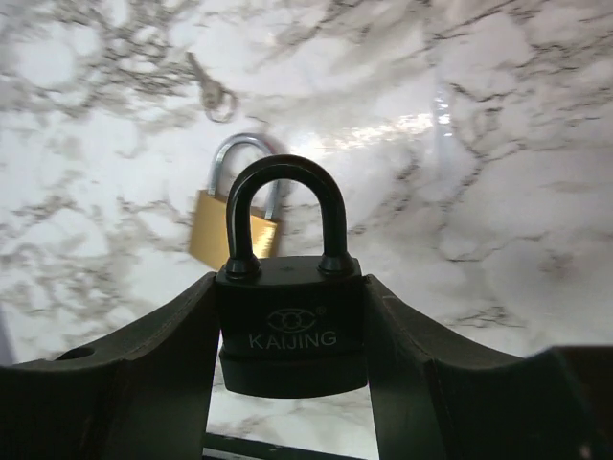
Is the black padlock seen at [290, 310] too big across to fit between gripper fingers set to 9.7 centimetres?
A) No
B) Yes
A

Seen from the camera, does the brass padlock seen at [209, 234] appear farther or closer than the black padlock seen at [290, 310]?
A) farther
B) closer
A

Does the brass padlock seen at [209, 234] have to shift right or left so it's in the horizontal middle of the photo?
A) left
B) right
B

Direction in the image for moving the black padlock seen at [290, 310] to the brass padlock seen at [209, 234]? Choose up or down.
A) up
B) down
A

